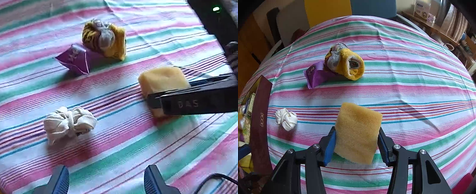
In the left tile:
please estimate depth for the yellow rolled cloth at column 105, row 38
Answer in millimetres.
around 266 mm

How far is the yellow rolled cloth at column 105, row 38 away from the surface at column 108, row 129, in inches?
around 5.0 in

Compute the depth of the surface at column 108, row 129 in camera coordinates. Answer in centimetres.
around 22.3 cm

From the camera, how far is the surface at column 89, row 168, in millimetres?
around 187 mm

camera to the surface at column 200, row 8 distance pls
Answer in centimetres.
around 13.7 cm

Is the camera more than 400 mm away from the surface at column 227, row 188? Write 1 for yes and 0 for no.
0

